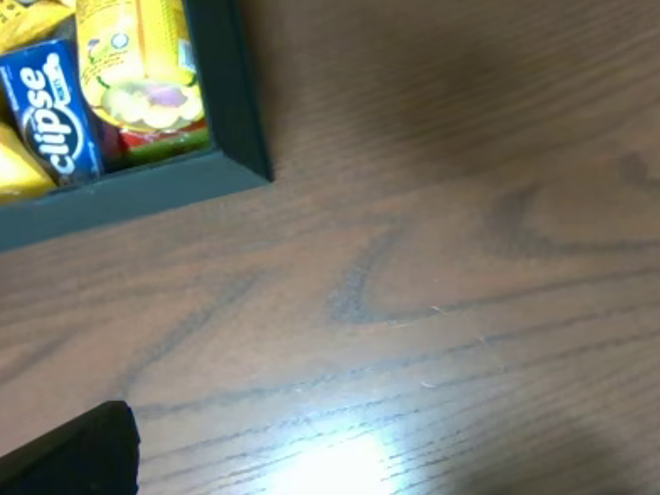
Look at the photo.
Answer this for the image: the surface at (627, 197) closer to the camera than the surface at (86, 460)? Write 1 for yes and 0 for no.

0

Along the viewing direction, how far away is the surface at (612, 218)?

Approx. 10.9 inches

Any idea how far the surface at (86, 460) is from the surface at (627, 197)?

Approx. 11.0 inches

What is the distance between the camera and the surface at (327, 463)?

Approx. 11.7 inches

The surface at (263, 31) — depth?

Approx. 12.5 inches

